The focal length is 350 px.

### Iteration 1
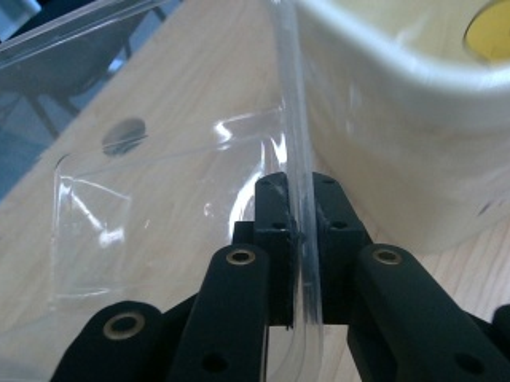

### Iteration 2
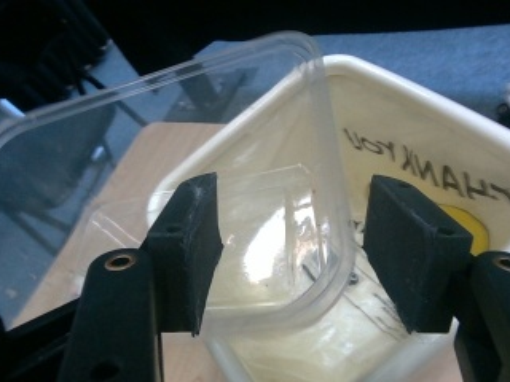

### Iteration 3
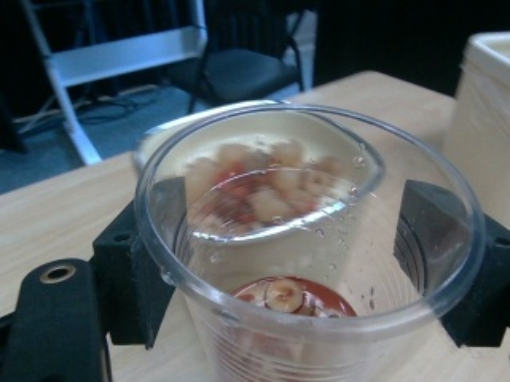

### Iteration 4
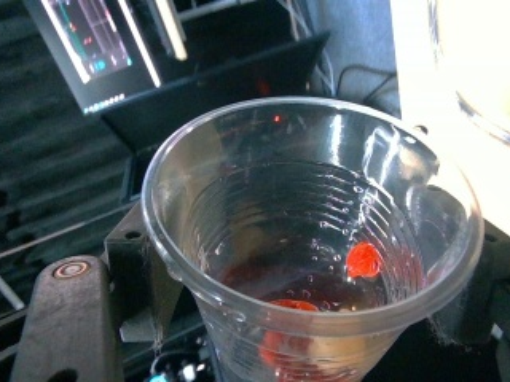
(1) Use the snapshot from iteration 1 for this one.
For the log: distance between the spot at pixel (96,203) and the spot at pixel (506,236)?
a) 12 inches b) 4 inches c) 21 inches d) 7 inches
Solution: a
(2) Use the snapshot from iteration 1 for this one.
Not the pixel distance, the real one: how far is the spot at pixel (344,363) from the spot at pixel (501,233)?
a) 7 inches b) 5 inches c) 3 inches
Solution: b
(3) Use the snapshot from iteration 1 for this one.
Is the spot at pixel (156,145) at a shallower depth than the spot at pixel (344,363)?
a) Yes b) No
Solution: b
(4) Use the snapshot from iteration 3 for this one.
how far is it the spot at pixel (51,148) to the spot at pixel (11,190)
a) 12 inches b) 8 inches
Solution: a
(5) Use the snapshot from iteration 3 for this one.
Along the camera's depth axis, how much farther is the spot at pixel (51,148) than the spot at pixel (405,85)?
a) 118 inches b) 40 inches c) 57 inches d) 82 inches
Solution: b
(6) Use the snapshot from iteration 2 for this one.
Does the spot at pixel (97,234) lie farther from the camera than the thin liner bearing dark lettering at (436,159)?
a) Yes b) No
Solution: a
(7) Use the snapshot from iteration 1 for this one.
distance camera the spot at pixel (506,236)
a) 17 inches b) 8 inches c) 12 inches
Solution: b
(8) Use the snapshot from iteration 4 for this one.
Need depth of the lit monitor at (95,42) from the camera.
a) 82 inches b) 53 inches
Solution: b
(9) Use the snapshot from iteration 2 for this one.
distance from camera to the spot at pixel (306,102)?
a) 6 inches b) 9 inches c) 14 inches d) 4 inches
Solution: b
